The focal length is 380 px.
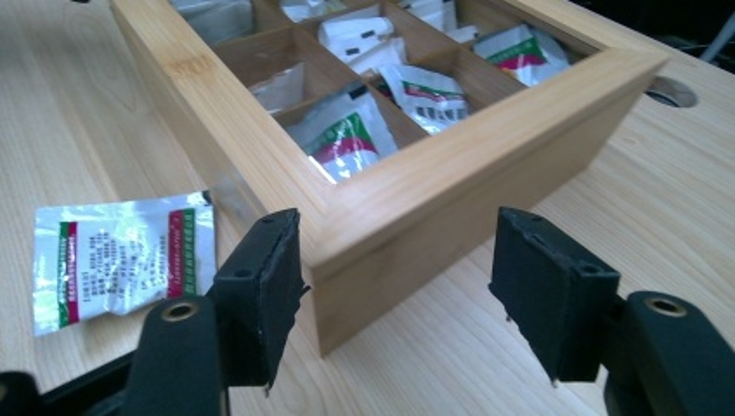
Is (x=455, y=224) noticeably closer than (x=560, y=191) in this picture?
Yes

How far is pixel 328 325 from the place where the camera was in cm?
15.0

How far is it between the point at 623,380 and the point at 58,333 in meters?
0.225

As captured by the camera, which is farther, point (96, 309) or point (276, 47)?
point (276, 47)

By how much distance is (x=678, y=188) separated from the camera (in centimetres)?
26.3

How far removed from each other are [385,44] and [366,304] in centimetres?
16.5

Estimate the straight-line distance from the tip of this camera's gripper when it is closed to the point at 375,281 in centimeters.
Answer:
4.5

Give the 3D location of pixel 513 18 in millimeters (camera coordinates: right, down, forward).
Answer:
(100, -129, 254)

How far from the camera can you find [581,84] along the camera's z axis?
179 mm

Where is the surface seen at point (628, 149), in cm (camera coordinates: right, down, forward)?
(19.9, -4.4, 28.4)

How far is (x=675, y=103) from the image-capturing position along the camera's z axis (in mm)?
327

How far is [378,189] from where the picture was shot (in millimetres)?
129

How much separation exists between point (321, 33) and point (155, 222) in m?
0.146

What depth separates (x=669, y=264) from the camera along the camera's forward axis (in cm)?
22.3

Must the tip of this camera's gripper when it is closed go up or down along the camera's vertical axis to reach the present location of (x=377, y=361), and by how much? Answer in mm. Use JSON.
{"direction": "down", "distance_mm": 67}

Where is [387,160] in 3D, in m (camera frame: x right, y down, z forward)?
(0.007, -0.017, 0.137)

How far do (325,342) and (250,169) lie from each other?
0.083 meters

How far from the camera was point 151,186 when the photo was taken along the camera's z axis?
9.28 inches

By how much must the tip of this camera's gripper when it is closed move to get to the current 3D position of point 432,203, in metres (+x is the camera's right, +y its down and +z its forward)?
(0.014, -0.008, 0.020)

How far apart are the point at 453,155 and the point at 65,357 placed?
0.641 ft

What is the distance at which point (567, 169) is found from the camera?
0.234 meters

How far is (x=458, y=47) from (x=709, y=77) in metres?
0.311

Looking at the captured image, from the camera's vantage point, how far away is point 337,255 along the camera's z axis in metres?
0.115

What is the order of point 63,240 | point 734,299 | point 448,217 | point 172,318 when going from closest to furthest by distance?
point 172,318 < point 448,217 < point 63,240 < point 734,299

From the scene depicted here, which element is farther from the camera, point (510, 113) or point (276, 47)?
point (276, 47)

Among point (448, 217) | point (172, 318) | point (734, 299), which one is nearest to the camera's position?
point (172, 318)

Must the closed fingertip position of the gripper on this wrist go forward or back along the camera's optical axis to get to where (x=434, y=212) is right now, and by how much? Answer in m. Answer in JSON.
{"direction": "forward", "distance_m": 0.029}
